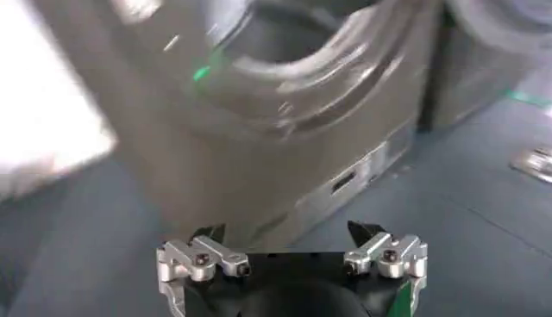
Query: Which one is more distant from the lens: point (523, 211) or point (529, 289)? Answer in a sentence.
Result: Comparing point (529, 289) and point (523, 211), the more distant object is point (523, 211).
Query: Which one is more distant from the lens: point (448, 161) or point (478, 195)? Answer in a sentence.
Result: Comparing point (478, 195) and point (448, 161), the more distant object is point (448, 161).
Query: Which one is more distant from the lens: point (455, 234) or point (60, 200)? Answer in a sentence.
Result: Comparing point (60, 200) and point (455, 234), the more distant object is point (60, 200).
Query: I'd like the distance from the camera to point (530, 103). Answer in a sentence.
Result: The camera sees point (530, 103) at a depth of 91.8 centimetres.
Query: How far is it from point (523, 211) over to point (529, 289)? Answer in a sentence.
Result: The direct distance between point (523, 211) and point (529, 289) works out to 19.7 centimetres.
